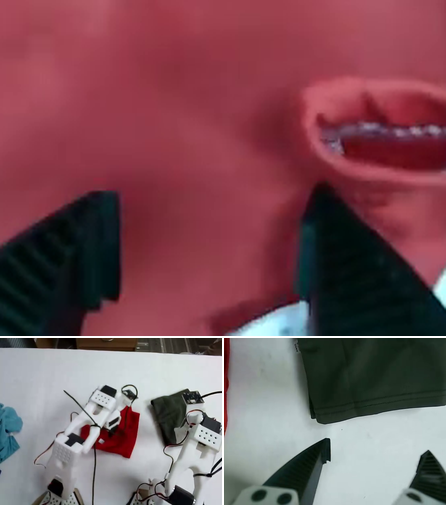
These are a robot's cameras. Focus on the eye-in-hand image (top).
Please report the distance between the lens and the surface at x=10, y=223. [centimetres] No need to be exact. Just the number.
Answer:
14
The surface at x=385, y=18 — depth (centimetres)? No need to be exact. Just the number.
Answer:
13
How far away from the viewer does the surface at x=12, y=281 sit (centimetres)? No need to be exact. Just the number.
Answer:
11
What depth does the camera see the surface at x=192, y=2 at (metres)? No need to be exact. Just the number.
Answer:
0.13
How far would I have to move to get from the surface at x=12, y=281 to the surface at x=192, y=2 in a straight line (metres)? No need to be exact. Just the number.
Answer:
0.06
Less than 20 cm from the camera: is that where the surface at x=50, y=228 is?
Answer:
Yes
